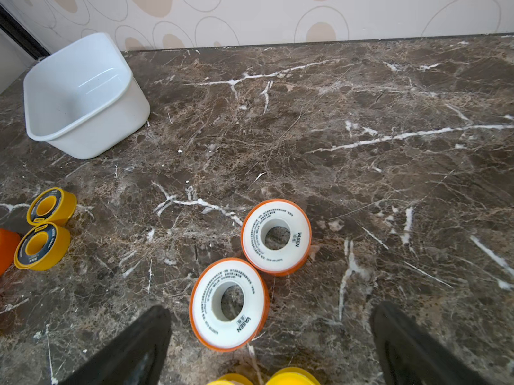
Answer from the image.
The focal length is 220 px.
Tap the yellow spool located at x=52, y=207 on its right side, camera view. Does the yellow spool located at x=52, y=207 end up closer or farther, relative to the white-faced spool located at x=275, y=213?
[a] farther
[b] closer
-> [a] farther
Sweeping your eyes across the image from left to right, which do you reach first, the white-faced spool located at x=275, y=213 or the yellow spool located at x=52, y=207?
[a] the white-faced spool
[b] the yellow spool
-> [b] the yellow spool
